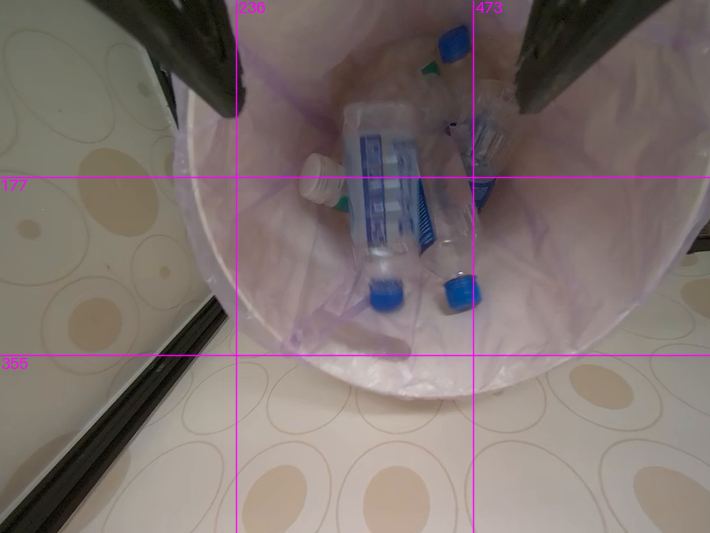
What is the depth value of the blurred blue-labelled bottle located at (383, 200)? 24.9 cm
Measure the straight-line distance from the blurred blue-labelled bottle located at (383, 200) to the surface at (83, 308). 35.8 cm
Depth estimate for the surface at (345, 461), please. 29.5 cm
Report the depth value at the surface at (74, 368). 34.9 cm
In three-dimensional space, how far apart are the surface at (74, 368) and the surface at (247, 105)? 34.3 cm
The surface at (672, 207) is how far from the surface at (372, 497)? 29.2 cm
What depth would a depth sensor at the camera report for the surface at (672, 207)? 13.6 cm
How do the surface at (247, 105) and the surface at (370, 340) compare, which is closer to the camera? The surface at (247, 105)
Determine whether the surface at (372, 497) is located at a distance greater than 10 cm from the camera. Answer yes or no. Yes
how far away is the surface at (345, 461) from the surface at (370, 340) 13.2 cm
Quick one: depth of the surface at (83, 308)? 36.2 cm
